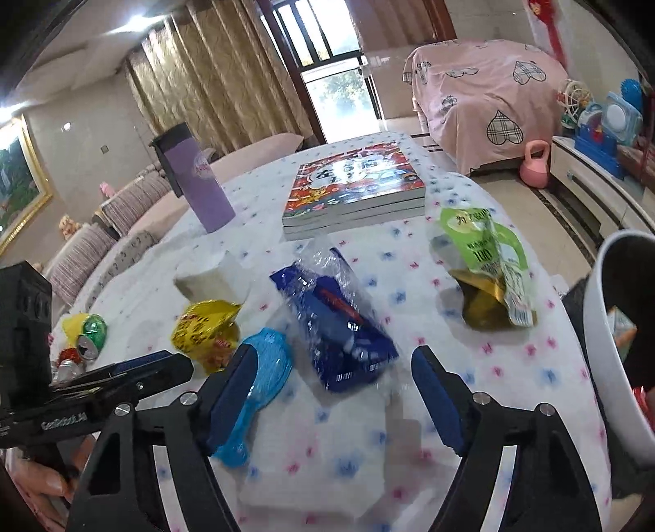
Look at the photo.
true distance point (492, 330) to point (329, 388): 10.9 cm
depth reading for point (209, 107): 169.9 cm
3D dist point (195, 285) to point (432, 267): 21.9 cm
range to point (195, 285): 22.4 cm
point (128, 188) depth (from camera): 159.1 cm
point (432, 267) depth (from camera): 19.3 cm
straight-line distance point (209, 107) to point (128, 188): 103.3 cm
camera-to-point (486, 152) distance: 96.3 cm
